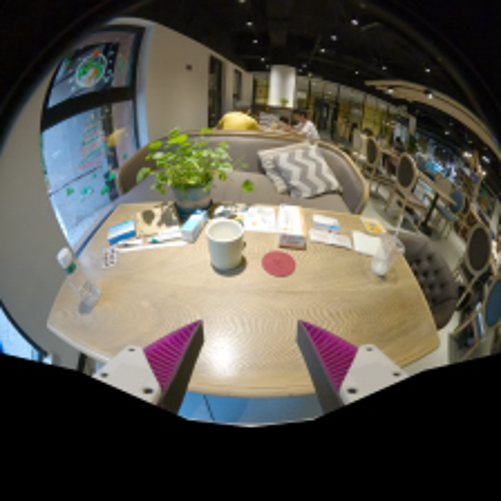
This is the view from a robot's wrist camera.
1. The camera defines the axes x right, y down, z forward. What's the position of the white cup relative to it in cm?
(-5.1, -1.1, 41.6)
